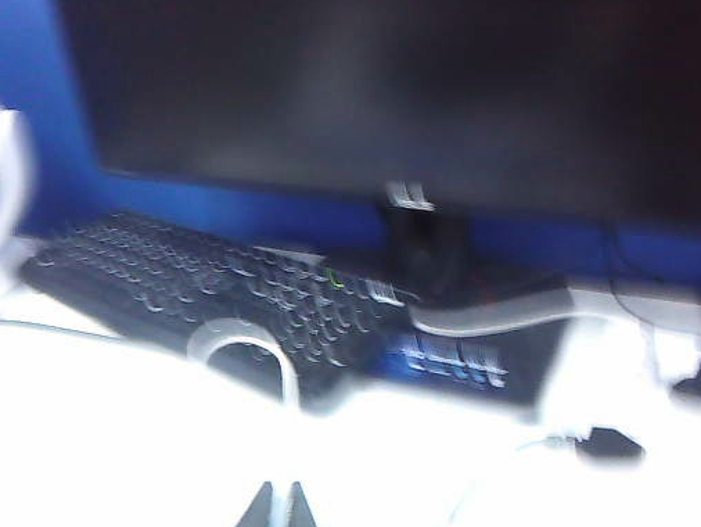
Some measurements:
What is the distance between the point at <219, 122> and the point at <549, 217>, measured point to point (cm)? 27.3
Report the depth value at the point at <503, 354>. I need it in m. 0.522
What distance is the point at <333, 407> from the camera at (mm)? 491
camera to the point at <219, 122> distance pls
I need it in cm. 51.9
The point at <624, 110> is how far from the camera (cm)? 40.6
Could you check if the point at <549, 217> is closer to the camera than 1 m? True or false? True.
